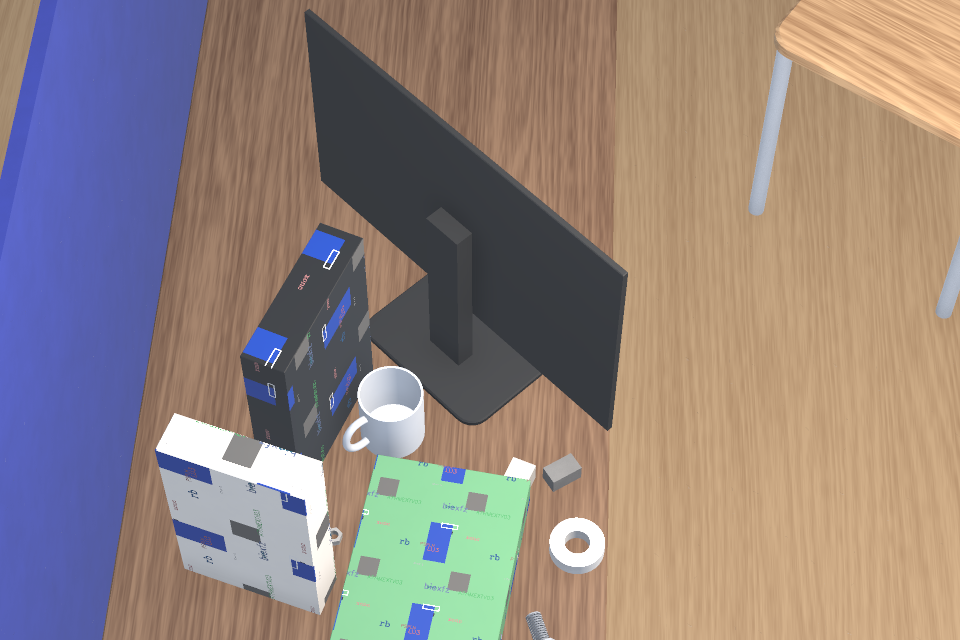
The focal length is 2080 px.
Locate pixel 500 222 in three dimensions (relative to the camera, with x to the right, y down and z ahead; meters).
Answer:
(0.024, -0.115, 2.446)

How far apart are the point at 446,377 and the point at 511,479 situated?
0.662 ft

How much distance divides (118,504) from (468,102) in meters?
0.761

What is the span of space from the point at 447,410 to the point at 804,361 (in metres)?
1.035

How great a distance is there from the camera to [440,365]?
2.735 m

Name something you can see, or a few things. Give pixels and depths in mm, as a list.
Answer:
- block (562, 472): 2629 mm
- mug (389, 413): 2700 mm

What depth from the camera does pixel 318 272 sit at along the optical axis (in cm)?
246.5

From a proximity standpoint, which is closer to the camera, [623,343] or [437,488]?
[437,488]

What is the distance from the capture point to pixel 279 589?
2525 mm

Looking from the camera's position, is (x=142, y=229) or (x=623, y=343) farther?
(x=623, y=343)

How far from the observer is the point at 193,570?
257.3 centimetres

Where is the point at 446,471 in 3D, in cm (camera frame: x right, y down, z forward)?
(-4.2, 18.9, 259.4)

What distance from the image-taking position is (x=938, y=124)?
3251mm

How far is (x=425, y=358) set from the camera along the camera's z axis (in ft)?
8.992

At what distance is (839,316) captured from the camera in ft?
11.815

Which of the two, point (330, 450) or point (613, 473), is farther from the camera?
point (613, 473)

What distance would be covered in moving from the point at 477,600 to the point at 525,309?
356mm

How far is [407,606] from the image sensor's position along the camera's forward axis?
2.490 metres
